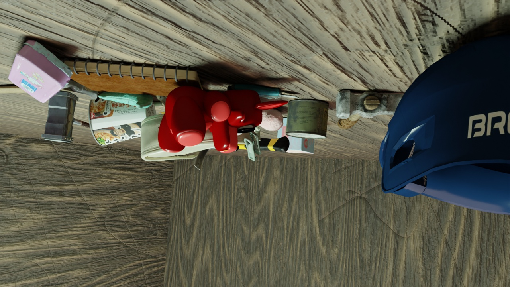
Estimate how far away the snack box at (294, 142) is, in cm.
103.6
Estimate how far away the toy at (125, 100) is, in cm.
76.0
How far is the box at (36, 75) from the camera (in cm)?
59.8
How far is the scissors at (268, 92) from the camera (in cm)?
70.7
